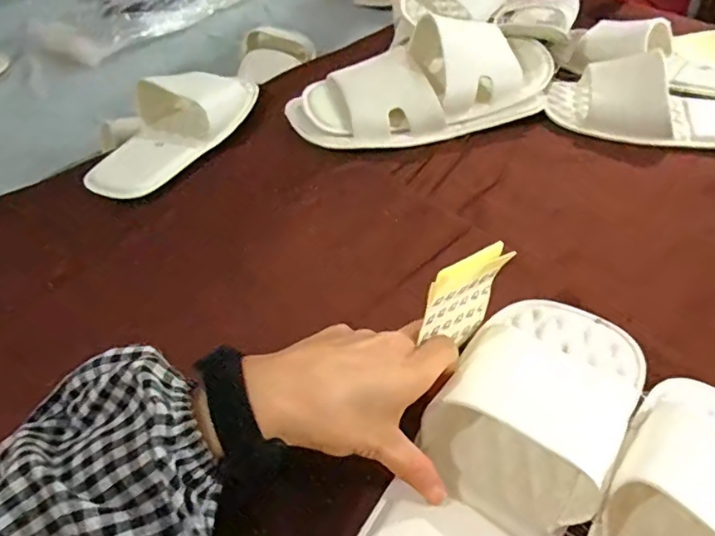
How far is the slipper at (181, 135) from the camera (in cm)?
56.8
